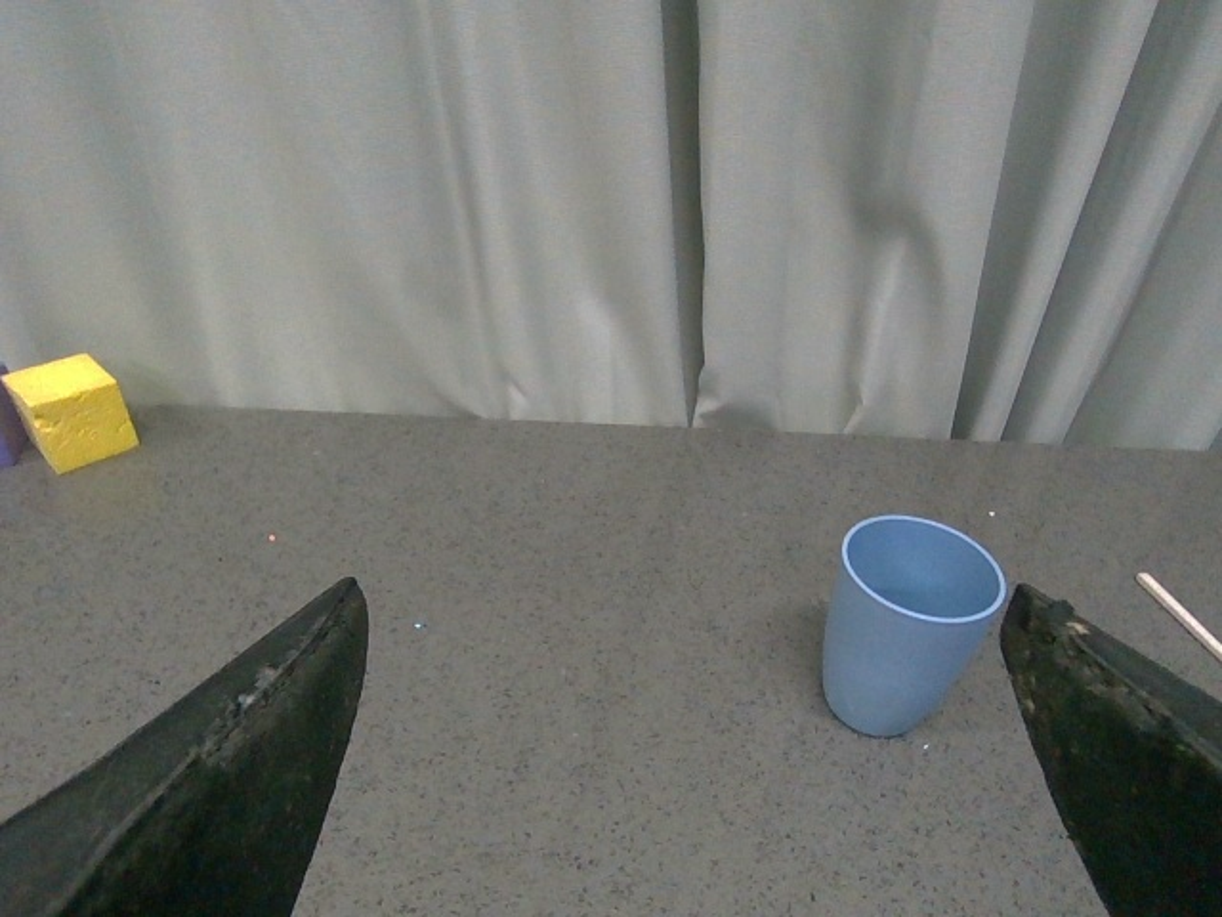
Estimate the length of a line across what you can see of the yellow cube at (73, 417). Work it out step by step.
Actual span ≈ 8.1 cm
Endpoints: (53, 362), (90, 462)
Span in the image = √((90 - 53)² + (462 - 362)²) = 107 px
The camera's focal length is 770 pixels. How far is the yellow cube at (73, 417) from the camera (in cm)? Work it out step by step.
Distance from the camera = focal length · actual span / span in the image = 770 · 8.1 / 107 = 58.3 cm
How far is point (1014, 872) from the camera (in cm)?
36.3
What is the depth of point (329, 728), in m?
0.086
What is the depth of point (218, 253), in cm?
58.2
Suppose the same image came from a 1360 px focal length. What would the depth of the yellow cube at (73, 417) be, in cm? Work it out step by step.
Distance from the camera = focal length · actual span / span in the image = 1360 · 8.1 / 107 = 103.0 cm
